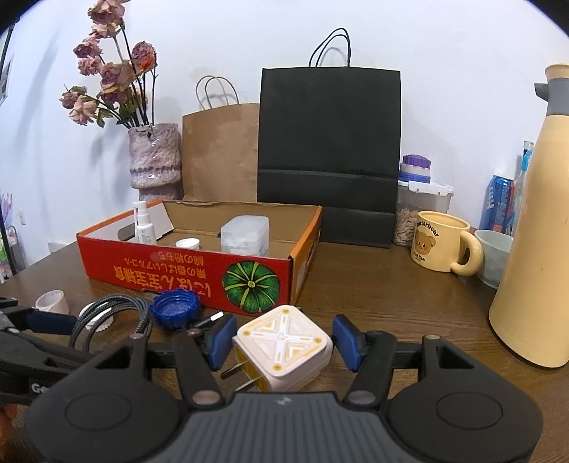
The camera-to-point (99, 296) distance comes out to 0.291 metres.
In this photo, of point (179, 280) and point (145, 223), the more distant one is point (145, 223).
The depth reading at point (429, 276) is 0.360 metres.
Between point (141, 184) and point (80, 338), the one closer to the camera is point (80, 338).
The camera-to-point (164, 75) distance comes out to 0.534 metres.
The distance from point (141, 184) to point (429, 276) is 0.608 metres.
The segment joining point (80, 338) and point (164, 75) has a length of 0.671 metres.
